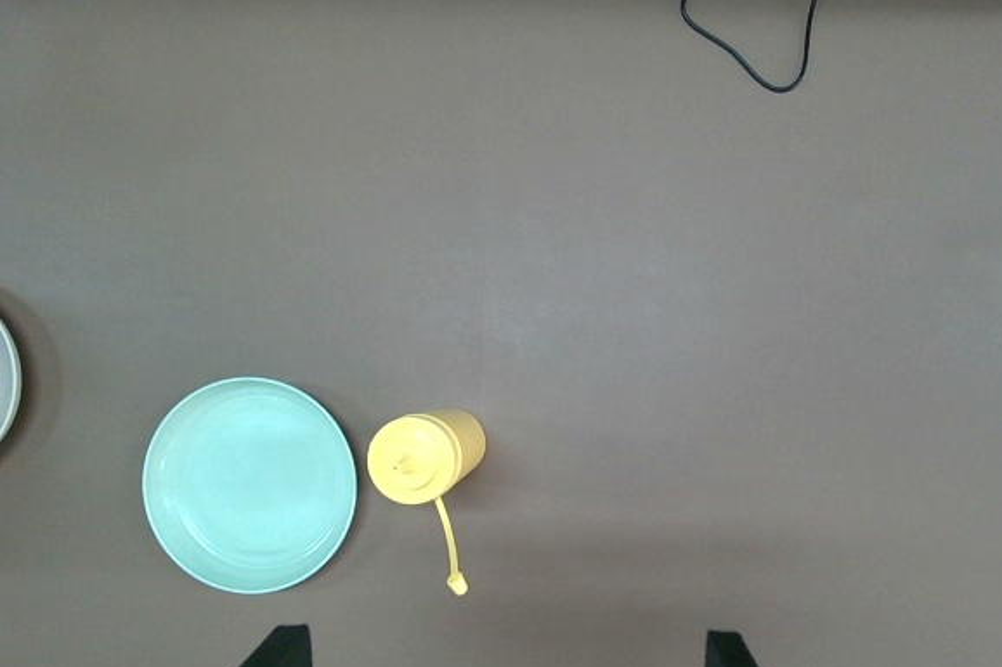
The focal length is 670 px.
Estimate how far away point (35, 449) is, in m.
0.636
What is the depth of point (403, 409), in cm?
62.9
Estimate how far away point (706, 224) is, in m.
0.622
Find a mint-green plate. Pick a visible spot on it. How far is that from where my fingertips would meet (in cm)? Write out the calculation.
Where the fingertips would meet: pixel (514, 647), depth ~ 16.4 cm
Mint-green plate: pixel (248, 470), depth ~ 62.6 cm
Forward = object depth - fingertip depth = 62.6 - 16.4 = 46.2 cm
Right of the fingertips ~ -28.0 cm
Down from the fingertips ~ 0.3 cm
Distance = sqrt(forward**2 + right**2 + down**2) = sqrt(46.2**2 + (-28.0)**2 + 0.3**2) = 54.0 cm
